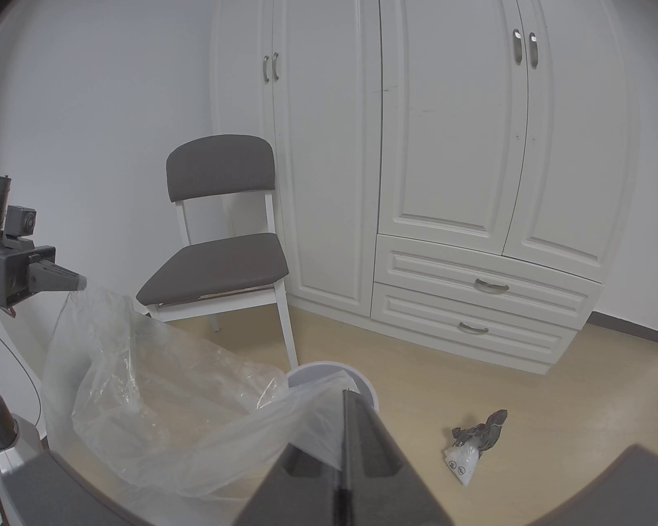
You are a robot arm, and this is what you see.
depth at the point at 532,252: 18.6 inches
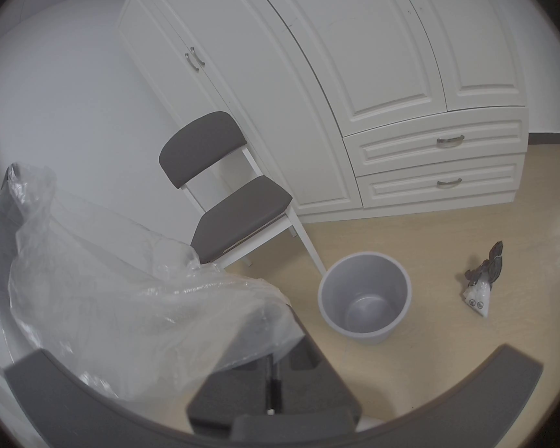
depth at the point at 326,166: 27.8 inches
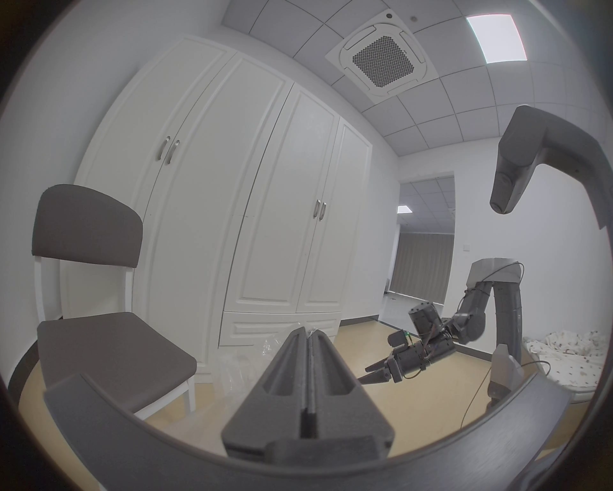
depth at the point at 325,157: 36.8 inches
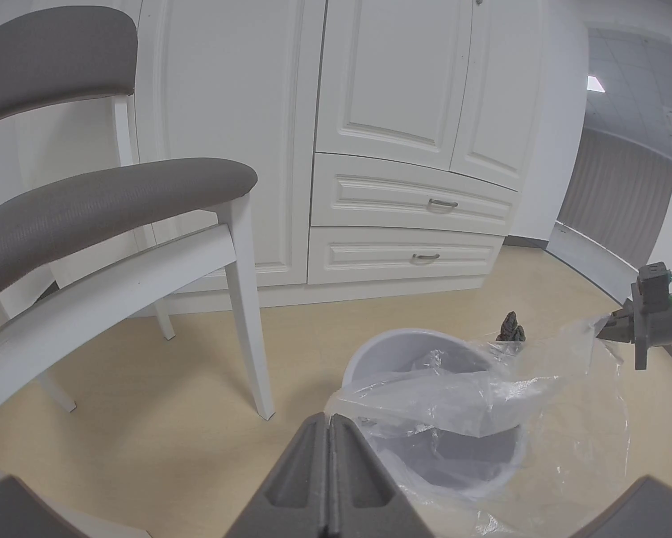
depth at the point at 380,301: 31.2 inches
